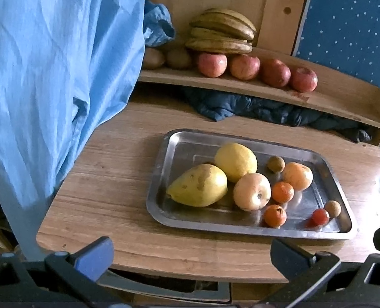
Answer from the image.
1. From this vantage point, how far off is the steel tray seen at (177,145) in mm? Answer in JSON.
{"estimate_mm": 414}
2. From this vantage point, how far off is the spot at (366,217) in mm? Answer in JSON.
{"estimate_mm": 326}
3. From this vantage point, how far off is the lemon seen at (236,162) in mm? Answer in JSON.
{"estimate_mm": 327}
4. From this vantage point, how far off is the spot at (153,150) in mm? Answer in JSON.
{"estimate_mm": 399}
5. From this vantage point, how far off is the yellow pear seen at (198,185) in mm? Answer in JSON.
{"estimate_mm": 285}
